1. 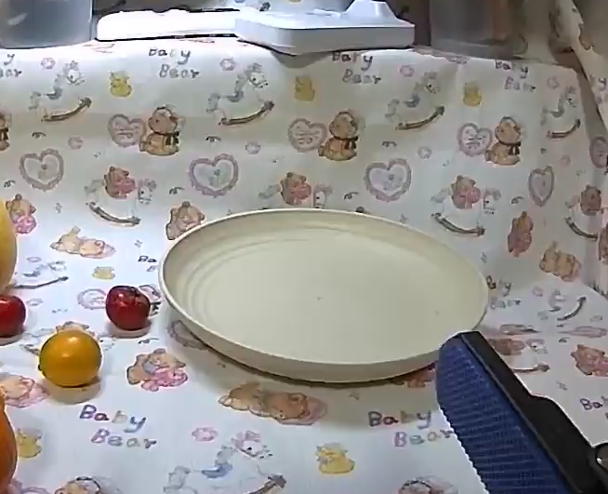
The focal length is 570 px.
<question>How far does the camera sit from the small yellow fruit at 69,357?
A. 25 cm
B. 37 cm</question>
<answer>A</answer>
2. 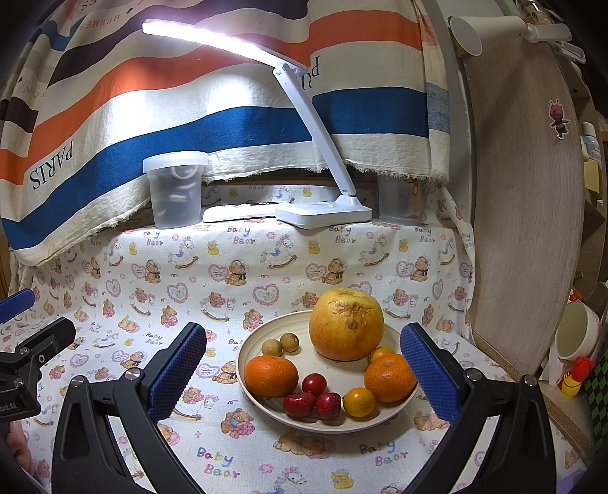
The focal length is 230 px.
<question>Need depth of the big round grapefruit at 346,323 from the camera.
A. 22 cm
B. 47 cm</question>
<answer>A</answer>
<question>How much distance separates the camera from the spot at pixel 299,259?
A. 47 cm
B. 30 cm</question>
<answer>B</answer>
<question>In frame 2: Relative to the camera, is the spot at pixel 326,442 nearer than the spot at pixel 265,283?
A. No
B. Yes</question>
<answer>B</answer>
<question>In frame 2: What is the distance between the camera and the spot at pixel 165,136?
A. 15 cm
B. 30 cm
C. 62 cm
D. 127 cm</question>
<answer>B</answer>
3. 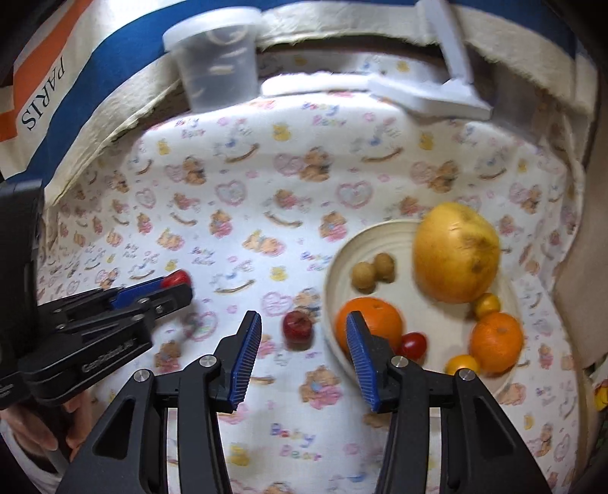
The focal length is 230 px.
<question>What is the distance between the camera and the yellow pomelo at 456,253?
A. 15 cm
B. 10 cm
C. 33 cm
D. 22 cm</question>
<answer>A</answer>
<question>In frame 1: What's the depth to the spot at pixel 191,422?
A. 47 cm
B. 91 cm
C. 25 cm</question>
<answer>C</answer>
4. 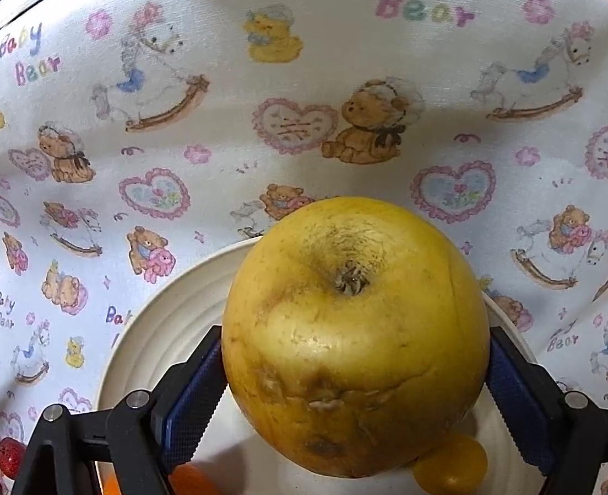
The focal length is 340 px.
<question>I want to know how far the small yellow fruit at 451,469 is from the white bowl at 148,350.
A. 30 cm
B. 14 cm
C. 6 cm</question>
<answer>B</answer>
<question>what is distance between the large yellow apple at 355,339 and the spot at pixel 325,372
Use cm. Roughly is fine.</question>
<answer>1 cm.</answer>
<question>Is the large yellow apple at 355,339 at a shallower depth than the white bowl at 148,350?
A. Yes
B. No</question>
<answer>A</answer>
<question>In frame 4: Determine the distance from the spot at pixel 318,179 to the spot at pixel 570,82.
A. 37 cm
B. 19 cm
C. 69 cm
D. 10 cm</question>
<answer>D</answer>
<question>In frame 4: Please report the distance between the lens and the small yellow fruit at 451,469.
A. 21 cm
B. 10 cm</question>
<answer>B</answer>
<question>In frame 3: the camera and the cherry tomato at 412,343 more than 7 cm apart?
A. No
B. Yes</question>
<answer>B</answer>
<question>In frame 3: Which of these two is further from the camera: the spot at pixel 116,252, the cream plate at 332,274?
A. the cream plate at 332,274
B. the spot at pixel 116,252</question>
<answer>B</answer>
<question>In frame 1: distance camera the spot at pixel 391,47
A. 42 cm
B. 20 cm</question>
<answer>A</answer>
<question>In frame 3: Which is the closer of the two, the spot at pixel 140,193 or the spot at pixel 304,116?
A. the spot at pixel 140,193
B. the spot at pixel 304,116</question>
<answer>B</answer>
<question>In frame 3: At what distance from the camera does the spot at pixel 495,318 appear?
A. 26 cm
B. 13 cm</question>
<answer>B</answer>
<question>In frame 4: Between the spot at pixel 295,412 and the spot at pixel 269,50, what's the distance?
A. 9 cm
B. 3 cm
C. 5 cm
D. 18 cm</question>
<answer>A</answer>
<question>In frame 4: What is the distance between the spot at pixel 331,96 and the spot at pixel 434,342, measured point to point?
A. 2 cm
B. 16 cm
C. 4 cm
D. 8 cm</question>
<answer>D</answer>
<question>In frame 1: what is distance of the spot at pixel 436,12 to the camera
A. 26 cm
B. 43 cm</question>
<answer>B</answer>
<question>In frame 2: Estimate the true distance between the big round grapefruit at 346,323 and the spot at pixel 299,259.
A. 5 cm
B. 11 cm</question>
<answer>B</answer>
